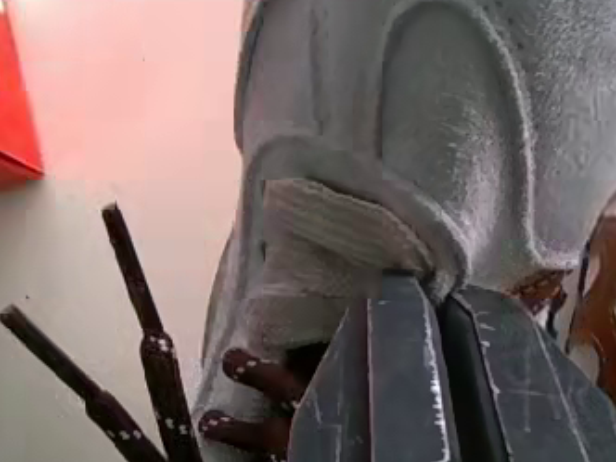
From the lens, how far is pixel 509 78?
8.9 centimetres

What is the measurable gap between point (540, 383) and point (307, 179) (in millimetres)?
45

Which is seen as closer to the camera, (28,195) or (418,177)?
(418,177)

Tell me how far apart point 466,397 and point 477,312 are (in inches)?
0.73

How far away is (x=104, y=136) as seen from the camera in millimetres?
223

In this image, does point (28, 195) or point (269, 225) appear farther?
point (28, 195)

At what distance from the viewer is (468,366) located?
74mm

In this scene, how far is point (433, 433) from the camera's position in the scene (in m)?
0.062

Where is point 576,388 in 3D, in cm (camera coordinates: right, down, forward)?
(2.7, 1.6, 7.0)

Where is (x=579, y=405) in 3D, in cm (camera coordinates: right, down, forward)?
(2.6, 1.7, 6.7)

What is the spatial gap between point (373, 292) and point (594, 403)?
0.031 metres

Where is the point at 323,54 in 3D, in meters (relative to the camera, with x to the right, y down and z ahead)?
(0.002, -0.023, 0.097)

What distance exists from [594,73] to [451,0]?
2.2 cm

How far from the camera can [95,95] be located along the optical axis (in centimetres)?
22.6

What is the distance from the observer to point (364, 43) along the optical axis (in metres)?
0.093

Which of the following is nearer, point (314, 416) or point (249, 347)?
point (314, 416)

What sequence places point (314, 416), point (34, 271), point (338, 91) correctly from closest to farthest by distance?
point (314, 416), point (338, 91), point (34, 271)

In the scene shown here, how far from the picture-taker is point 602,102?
95 mm

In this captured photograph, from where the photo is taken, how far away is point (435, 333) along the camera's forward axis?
0.079 metres

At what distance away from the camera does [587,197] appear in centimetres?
10.1

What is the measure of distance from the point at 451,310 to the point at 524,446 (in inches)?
1.17

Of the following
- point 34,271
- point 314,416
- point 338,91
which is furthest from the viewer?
point 34,271
